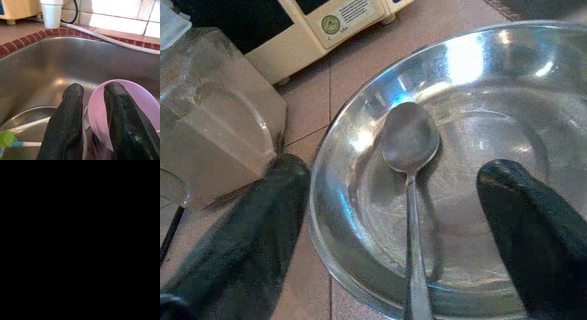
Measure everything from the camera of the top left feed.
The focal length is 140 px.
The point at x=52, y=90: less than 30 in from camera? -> yes
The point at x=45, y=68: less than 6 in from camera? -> no
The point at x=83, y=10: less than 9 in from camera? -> no
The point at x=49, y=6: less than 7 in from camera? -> no
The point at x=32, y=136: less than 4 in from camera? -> no
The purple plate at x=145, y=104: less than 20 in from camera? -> yes
